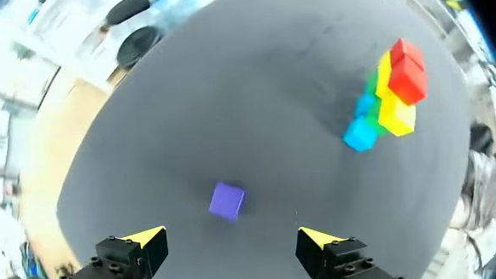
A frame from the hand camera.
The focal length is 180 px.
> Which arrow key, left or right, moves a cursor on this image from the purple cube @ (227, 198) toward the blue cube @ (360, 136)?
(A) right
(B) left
(A) right
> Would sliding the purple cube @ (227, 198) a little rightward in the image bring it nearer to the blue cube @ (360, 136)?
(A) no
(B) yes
(B) yes
